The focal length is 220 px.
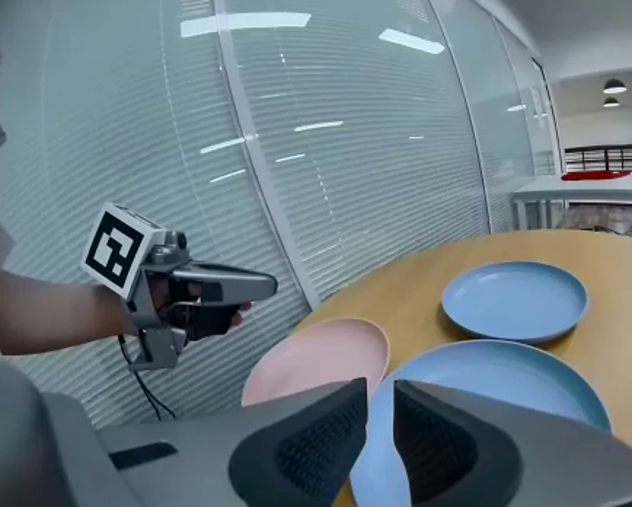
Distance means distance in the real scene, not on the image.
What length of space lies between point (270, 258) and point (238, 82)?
49.9cm

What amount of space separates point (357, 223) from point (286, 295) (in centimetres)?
32.0

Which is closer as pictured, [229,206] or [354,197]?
[229,206]

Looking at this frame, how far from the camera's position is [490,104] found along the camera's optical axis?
957 millimetres

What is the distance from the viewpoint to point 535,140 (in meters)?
1.289

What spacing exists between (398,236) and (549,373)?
68.5cm

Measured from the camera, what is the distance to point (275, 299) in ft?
2.074

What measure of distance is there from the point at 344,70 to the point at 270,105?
30.4cm

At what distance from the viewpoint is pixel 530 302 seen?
245mm

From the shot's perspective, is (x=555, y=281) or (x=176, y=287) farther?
(x=555, y=281)

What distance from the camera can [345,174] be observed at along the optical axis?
2.255 ft

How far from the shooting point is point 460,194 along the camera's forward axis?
0.899 m

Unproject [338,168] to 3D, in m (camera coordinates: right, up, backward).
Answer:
(0.063, 0.268, -0.677)

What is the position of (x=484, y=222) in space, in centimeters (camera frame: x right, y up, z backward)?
(92.1, 19.6, -99.6)

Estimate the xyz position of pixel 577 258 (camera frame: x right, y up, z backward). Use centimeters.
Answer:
(54.6, 0.3, -26.4)

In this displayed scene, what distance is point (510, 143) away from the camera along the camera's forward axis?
107.3cm

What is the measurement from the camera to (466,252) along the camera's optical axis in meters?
0.535

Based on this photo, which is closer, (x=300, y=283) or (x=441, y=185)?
(x=300, y=283)

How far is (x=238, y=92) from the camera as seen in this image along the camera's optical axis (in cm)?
54.8

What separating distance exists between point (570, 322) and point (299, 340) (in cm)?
43.5

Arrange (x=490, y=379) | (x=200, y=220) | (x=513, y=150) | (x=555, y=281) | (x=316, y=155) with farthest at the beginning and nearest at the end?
(x=513, y=150), (x=316, y=155), (x=200, y=220), (x=555, y=281), (x=490, y=379)

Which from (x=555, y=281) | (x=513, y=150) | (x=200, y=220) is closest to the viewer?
(x=555, y=281)

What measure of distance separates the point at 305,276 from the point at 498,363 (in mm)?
524
